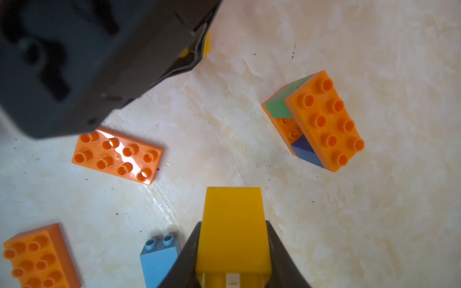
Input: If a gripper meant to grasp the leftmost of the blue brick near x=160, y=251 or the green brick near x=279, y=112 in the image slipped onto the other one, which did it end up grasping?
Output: the green brick
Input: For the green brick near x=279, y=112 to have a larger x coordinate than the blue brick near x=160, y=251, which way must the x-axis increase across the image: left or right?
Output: right
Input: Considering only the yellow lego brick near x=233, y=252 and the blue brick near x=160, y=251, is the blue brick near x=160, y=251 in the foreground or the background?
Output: the background
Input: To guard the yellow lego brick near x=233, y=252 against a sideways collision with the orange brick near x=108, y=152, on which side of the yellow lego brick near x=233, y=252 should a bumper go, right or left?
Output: left
